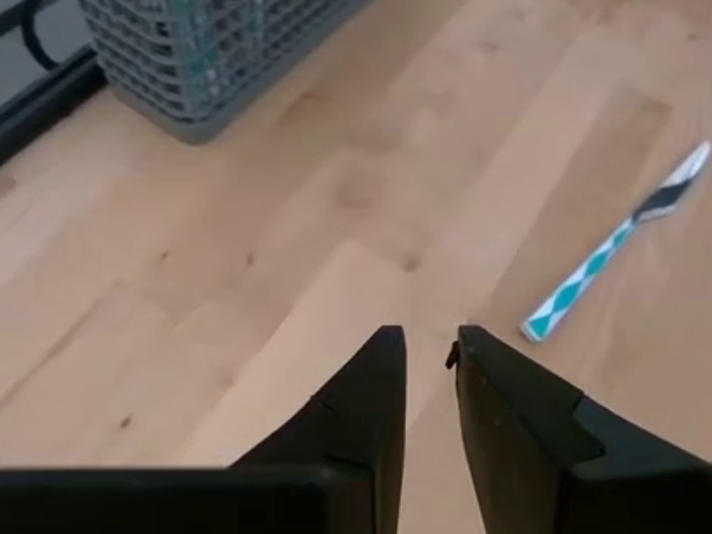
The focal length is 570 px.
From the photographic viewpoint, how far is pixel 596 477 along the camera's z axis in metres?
0.054

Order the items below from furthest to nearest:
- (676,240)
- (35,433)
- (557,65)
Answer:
(557,65), (676,240), (35,433)

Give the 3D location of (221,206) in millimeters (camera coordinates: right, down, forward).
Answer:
(-85, -39, 361)

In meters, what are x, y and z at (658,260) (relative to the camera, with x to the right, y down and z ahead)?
(0.201, -0.005, 0.365)

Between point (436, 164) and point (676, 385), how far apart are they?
205 millimetres

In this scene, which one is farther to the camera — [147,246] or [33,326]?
[147,246]

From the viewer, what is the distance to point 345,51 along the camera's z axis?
1.421 ft

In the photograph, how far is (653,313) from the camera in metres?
0.346

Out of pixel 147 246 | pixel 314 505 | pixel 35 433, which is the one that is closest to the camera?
pixel 314 505

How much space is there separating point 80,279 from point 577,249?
1.004 feet

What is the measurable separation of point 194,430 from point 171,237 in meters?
0.119

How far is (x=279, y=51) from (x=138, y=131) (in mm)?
111

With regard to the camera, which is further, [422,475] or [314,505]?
[422,475]

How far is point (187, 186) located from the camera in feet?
1.203

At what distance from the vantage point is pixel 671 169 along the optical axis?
0.402 metres

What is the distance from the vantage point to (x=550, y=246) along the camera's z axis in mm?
363

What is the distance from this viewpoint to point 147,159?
375 mm

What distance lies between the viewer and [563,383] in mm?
78

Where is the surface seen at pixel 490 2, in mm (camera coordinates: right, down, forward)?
(115, -227, 474)

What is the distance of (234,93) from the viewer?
376 mm

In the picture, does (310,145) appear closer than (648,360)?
No

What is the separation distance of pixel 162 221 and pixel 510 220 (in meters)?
0.223

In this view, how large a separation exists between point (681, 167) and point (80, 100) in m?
0.430
